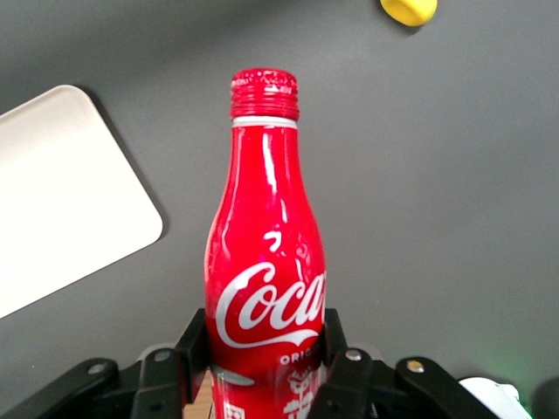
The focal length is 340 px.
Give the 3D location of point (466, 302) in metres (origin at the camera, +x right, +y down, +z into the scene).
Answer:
(0.332, 0.168, 0.605)

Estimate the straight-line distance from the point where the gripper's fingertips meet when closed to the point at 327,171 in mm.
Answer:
408

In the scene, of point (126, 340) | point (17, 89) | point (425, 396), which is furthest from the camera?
point (126, 340)

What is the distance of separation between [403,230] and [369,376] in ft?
1.652

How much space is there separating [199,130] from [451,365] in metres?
0.621

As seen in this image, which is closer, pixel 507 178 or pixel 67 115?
pixel 67 115

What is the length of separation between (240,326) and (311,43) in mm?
474

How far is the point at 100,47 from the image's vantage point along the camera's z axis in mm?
486

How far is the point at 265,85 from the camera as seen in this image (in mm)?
124

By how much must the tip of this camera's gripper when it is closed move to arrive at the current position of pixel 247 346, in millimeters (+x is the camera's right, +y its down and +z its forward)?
(-4, -2, -30)

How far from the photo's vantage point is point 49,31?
0.478 metres

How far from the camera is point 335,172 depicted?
1.770 feet

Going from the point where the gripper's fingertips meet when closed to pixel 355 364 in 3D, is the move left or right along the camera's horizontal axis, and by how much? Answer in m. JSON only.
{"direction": "right", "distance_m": 0.031}

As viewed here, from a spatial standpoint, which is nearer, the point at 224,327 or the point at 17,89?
the point at 224,327

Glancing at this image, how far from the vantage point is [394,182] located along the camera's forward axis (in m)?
0.548

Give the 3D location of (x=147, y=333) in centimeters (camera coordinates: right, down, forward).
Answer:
(-23.8, 21.7, 58.4)

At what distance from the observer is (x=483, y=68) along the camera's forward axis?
513 mm

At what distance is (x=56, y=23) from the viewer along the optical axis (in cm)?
47.7

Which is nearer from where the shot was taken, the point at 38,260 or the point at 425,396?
the point at 425,396

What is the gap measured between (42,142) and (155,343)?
0.376 metres

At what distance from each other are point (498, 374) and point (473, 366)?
0.180 ft

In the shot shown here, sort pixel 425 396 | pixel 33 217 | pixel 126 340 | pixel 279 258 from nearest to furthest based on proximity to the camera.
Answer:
pixel 425 396 → pixel 279 258 → pixel 33 217 → pixel 126 340

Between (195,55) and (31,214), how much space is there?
1.178 ft

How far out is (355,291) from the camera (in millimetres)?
587

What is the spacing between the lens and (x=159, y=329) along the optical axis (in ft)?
1.914

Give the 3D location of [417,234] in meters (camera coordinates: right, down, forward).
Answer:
(0.227, 0.042, 0.571)

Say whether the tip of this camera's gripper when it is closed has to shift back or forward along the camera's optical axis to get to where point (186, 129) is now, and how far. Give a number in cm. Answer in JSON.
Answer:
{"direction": "forward", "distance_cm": 36.0}
